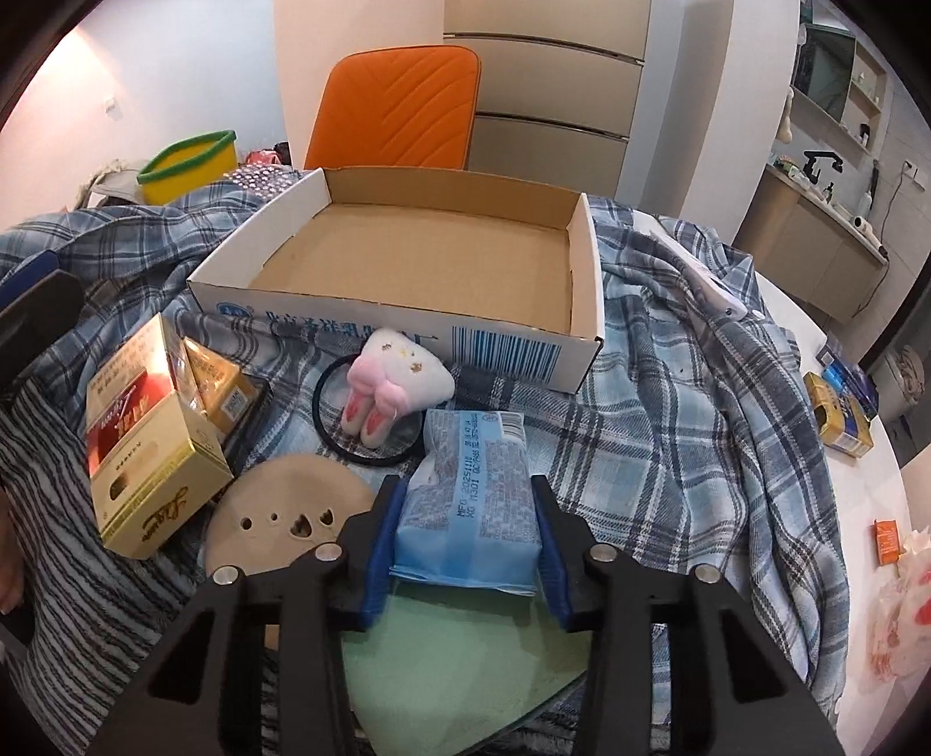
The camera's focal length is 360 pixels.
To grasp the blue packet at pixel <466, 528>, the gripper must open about 38 millimeters.
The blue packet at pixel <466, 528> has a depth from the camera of 91 millimeters.
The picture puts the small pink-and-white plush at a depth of 142 millimeters.
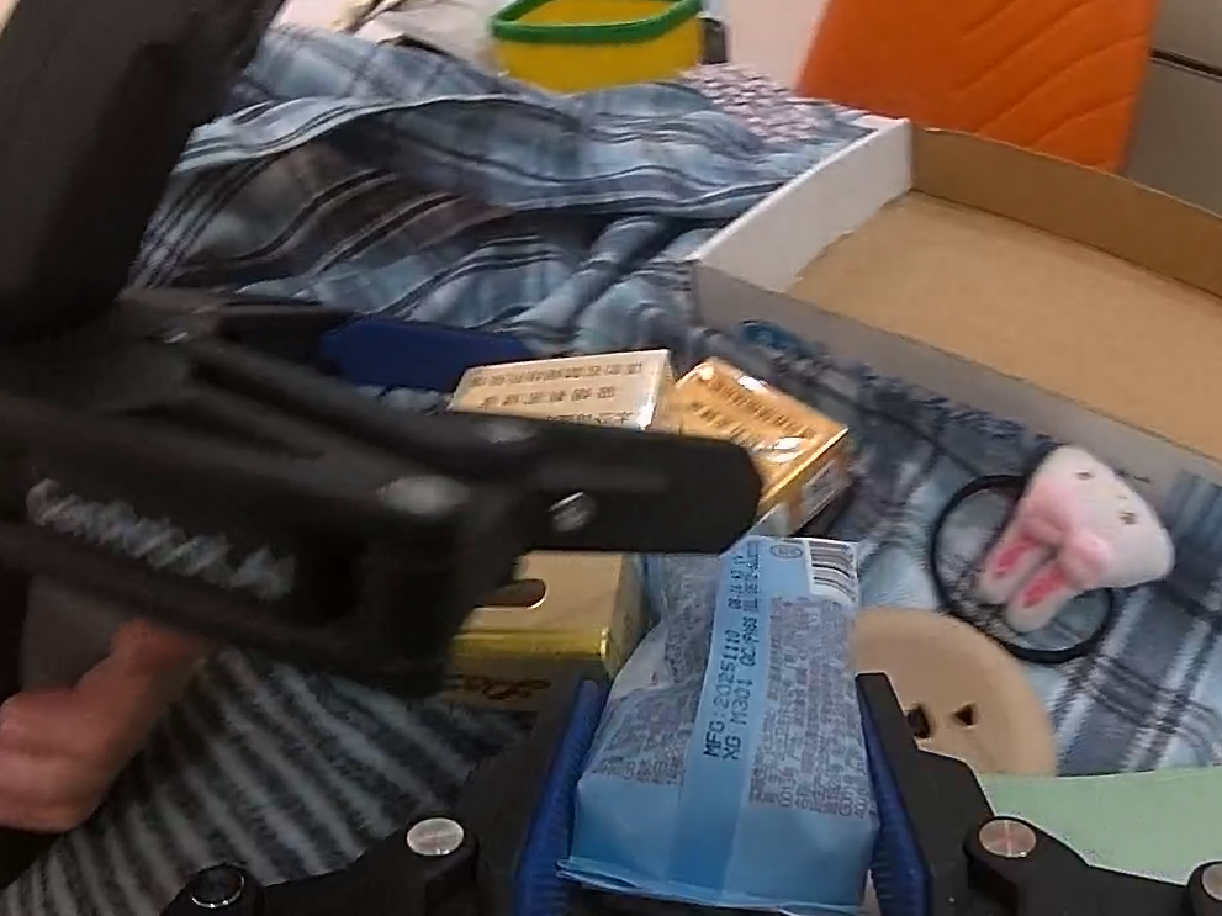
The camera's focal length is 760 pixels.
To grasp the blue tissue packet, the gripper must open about 37 millimeters.
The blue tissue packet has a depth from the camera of 90 millimeters.
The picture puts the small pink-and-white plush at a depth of 177 millimeters.
